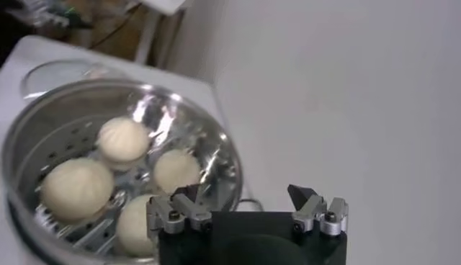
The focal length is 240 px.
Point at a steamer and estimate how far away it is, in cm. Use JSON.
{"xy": [216, 137], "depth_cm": 43.0}
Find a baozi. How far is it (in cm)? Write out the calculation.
Position in the image: (124, 139)
Opposite edges: (113, 161), (133, 119)
Size in the image = √((133 − 113)² + (161 − 119)²) = 47 px
True size ≈ 7.2 cm
Depth = focal length × true size / size in the image = 240 × 7.2 / 47 = 36.8 cm
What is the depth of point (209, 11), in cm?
117.7
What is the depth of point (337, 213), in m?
0.154
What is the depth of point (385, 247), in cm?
36.8
